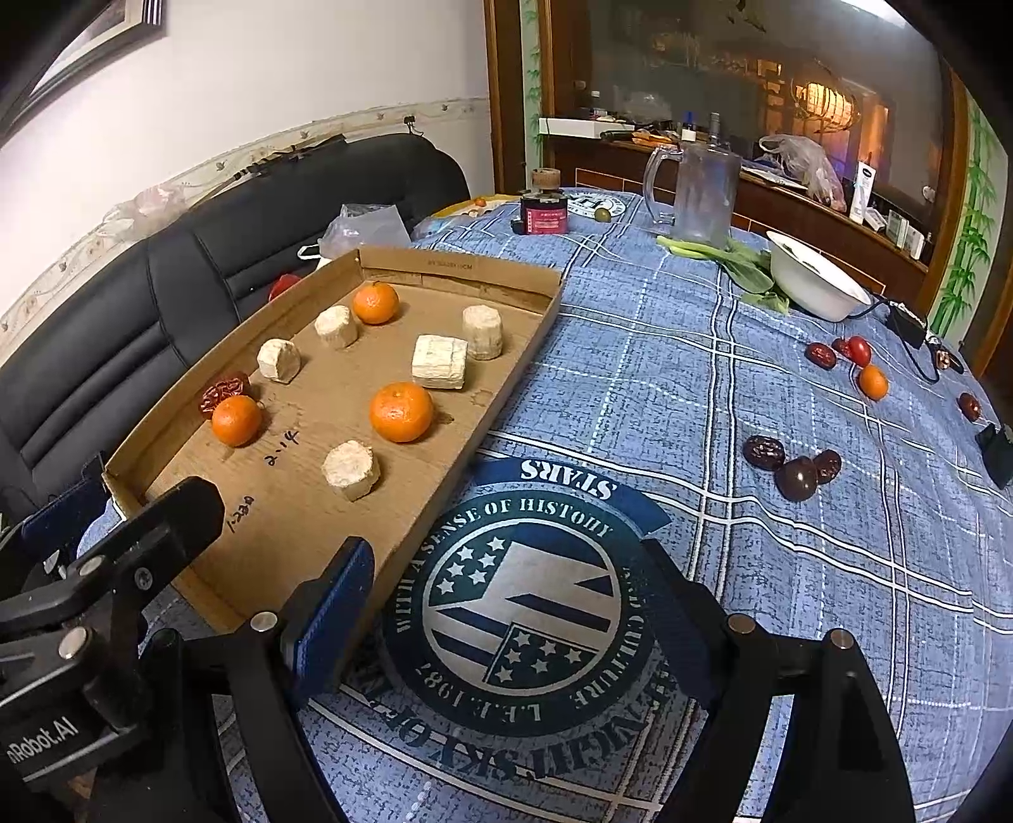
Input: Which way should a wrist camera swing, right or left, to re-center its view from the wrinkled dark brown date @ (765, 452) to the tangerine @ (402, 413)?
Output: left
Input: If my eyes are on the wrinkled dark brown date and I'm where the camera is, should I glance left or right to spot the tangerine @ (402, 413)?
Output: left
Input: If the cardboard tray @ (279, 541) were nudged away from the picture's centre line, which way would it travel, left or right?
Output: left
